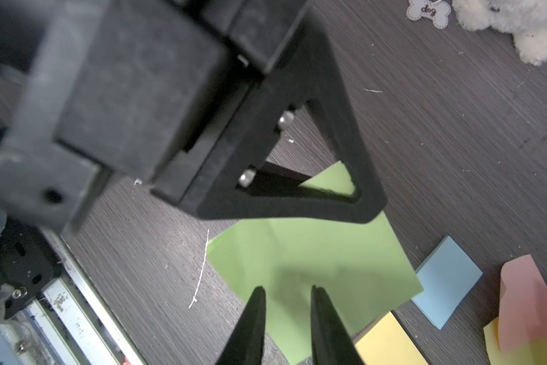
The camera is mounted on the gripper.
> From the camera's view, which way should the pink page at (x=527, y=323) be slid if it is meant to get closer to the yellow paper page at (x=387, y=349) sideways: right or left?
Left
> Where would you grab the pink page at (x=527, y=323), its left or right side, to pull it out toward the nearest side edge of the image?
Right
